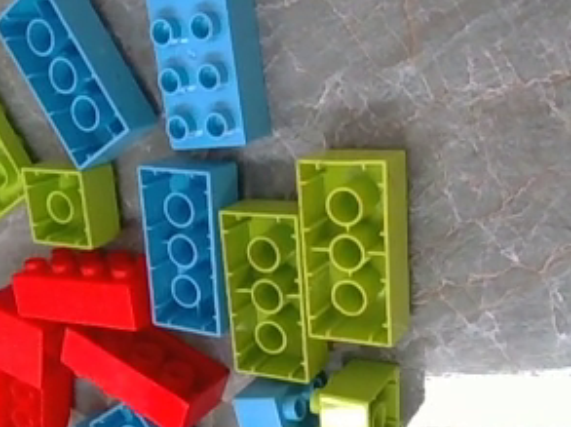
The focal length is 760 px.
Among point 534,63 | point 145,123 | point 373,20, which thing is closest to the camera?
point 534,63

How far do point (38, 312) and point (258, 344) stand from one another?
98 millimetres

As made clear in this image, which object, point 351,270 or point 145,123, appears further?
point 145,123

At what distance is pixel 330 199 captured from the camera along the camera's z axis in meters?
0.254

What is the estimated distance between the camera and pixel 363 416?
0.843 feet

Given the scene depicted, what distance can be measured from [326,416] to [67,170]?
0.138 m

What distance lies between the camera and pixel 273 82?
0.278 metres

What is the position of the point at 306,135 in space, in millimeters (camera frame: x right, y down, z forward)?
(8, -27, 277)

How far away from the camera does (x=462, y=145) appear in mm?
252

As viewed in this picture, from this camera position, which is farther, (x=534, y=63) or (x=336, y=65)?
(x=336, y=65)

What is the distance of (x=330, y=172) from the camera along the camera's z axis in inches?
10.24

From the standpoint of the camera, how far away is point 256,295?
10.90 inches

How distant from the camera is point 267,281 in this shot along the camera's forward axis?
27.3cm

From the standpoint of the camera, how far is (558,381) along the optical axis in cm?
25.5

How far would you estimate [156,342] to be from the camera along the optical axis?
0.322 metres

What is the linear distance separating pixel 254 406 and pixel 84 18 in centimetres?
15.6

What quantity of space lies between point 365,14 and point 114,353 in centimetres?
16.3

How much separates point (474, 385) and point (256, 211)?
10.0cm

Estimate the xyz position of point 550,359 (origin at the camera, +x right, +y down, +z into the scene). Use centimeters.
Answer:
(9.1, 5.0, 25.4)

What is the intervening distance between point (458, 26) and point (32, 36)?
0.513 ft

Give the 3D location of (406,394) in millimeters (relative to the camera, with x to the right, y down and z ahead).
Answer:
(46, 69, 284)

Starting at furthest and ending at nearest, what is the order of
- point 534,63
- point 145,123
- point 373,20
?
point 145,123 → point 373,20 → point 534,63

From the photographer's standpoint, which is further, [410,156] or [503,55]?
[410,156]
